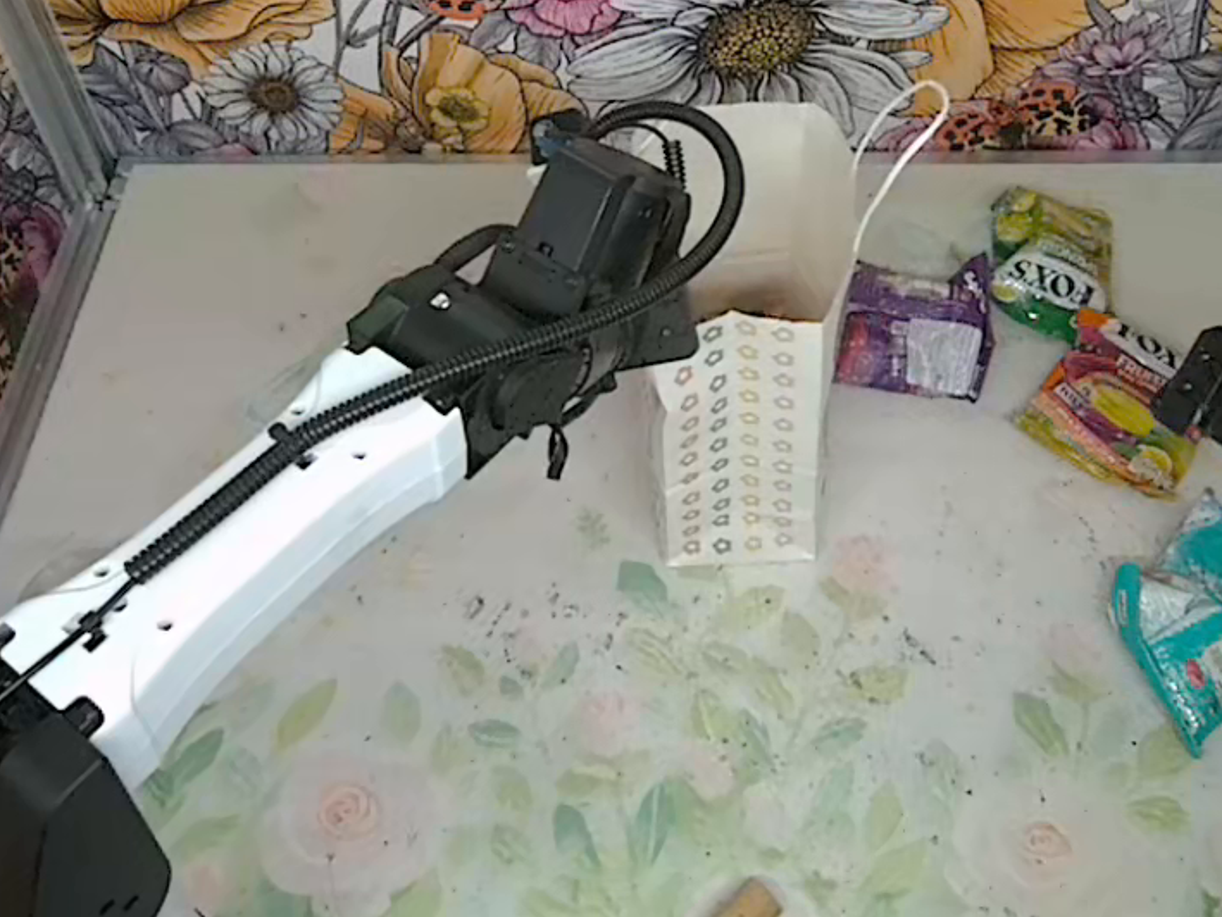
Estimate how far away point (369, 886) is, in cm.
83.1
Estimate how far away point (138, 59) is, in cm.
118.3
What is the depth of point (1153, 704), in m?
0.891
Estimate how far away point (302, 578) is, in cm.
50.0
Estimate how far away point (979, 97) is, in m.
1.227
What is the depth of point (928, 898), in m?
0.832
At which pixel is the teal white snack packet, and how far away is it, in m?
(1212, 623), 0.892 m
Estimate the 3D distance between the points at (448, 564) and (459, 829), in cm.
19.2
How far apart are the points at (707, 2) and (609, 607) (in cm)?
52.0
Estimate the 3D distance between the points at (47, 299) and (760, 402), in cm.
72.8
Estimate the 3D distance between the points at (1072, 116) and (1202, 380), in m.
0.535
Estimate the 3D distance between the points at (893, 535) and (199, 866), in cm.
52.9
